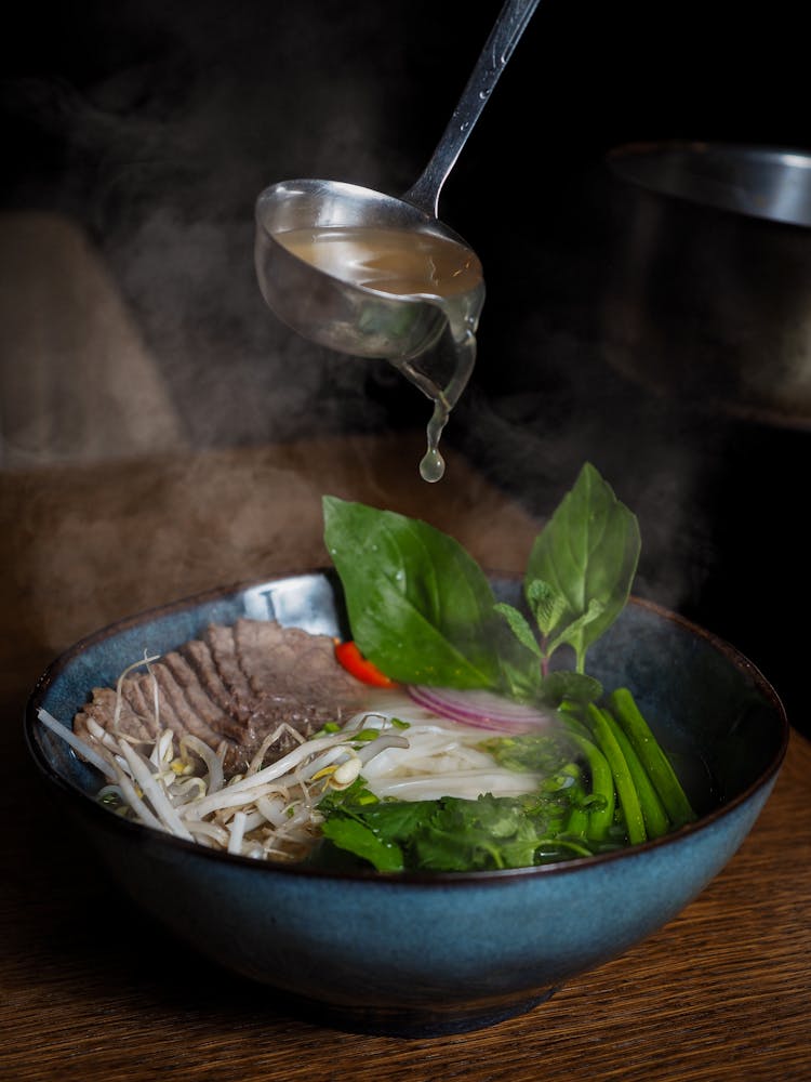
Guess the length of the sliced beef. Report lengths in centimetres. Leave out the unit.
8.1

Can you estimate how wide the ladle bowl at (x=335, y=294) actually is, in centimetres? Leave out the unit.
6.1

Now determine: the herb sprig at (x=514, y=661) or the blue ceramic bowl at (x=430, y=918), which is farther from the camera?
herb sprig

